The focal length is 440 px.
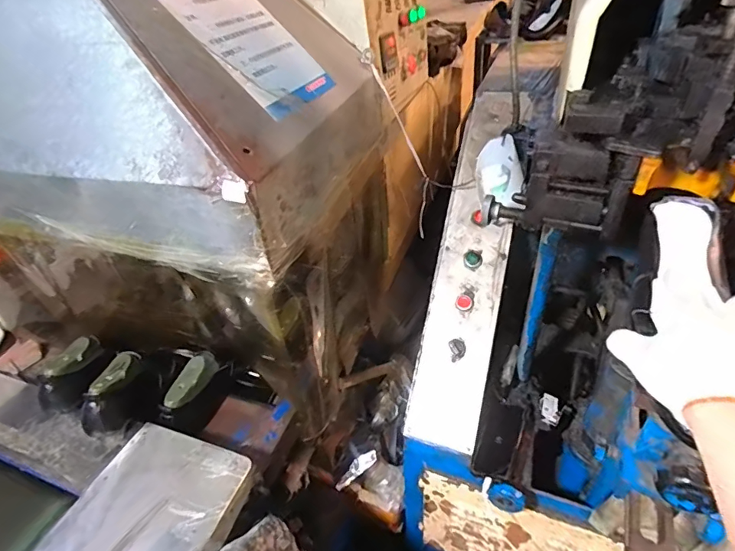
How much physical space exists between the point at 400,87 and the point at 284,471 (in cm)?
91.3

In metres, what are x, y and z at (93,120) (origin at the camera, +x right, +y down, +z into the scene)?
(-0.378, -0.214, 0.574)

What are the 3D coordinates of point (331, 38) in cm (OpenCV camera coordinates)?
(-6.9, -45.5, 81.8)

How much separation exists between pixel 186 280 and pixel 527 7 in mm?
1531

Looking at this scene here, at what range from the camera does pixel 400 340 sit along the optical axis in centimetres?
145.8

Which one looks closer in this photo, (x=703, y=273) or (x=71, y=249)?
(x=703, y=273)

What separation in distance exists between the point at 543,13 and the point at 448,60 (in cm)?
47.0

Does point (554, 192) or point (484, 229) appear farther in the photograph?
point (484, 229)

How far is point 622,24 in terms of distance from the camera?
0.760m

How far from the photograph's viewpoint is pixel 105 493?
0.662 meters

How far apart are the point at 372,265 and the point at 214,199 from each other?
60.7cm

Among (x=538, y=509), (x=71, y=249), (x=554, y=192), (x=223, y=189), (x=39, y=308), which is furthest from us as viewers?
(x=39, y=308)

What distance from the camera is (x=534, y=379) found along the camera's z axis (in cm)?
99.1

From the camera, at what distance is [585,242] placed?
988mm

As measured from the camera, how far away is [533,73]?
1.063 meters

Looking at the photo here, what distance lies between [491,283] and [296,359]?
453 mm

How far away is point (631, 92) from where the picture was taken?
0.610 meters

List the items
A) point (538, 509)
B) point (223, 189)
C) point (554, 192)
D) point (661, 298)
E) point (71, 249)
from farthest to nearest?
point (538, 509) → point (71, 249) → point (554, 192) → point (223, 189) → point (661, 298)

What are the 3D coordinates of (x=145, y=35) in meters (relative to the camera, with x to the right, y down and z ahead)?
(-0.295, -0.319, 0.550)

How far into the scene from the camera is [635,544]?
1.665ft

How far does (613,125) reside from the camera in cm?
57.4

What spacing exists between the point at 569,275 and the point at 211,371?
2.616ft
